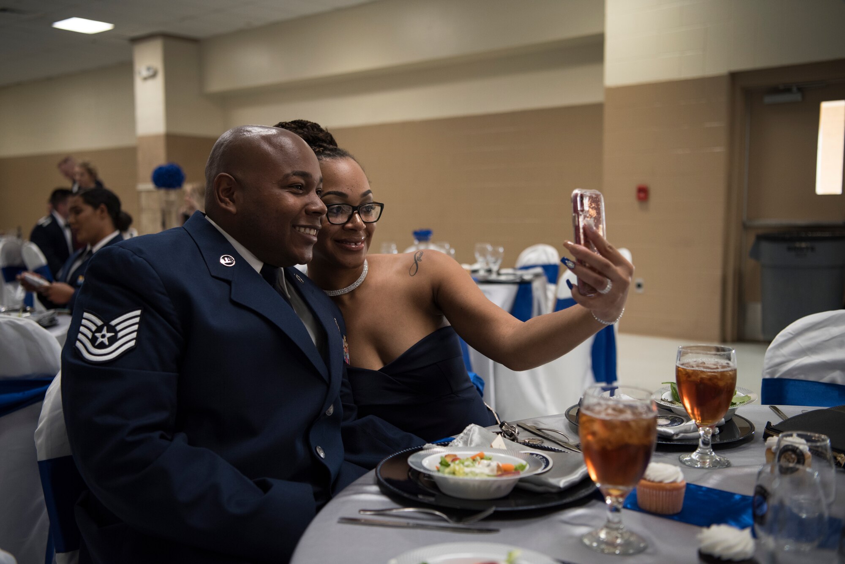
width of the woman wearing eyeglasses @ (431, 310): 0.36 m
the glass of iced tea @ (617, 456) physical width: 0.08 m
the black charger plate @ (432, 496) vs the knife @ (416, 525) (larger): the black charger plate
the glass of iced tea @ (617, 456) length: 0.20 m
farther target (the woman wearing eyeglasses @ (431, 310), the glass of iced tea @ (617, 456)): the woman wearing eyeglasses
